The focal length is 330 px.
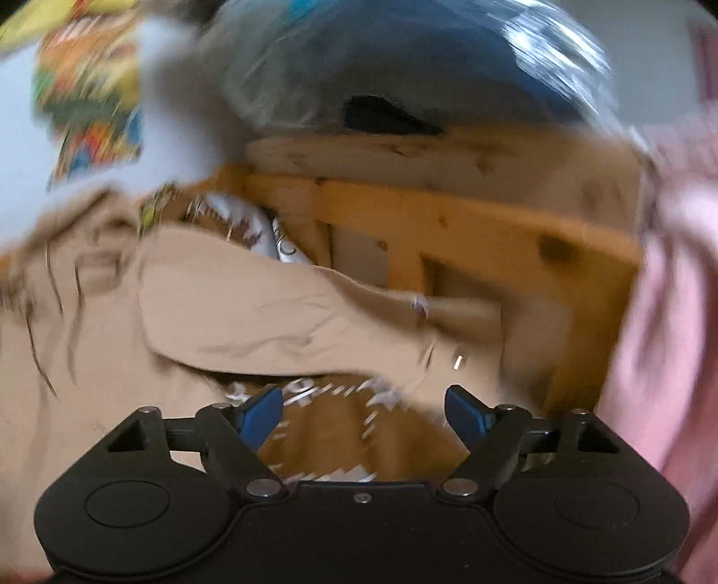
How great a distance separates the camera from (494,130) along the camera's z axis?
0.23 metres

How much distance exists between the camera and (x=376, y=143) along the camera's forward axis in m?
0.34

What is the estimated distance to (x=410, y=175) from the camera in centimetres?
30.9

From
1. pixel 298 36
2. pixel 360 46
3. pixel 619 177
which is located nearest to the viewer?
pixel 619 177

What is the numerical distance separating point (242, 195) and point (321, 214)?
1.031ft

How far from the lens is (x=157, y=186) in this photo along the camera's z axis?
0.61 meters

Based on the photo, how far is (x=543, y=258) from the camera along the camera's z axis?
0.20 meters

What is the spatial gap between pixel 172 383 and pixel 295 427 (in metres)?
0.15

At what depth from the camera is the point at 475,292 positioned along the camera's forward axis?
0.963ft

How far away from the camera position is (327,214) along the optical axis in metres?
0.41

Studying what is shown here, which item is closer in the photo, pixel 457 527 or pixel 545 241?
pixel 457 527

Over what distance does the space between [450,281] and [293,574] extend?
0.30 m

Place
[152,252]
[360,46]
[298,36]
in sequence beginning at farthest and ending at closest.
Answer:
[152,252] → [298,36] → [360,46]

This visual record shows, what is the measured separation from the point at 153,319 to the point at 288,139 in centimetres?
35.5

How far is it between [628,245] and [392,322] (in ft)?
0.76

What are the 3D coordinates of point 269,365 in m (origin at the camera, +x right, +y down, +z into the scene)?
(-0.077, 0.045, 0.264)

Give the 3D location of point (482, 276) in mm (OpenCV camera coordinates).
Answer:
(95, -27, 258)

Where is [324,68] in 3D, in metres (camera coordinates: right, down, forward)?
(-0.038, -0.231, 0.260)

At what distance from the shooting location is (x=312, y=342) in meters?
0.29

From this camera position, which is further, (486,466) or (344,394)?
(344,394)

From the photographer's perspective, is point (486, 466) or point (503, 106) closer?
point (486, 466)

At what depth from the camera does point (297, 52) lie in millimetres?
268

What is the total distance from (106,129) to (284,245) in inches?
20.73
